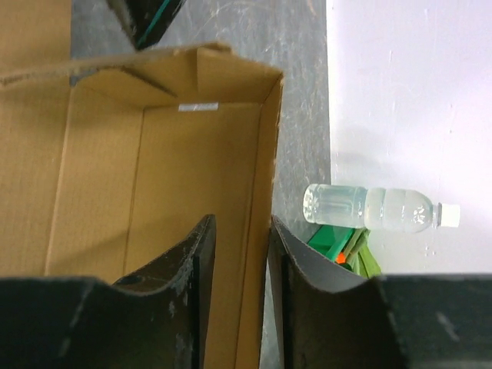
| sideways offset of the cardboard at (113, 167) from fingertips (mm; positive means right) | -74 |
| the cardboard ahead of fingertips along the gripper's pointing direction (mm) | 39 |
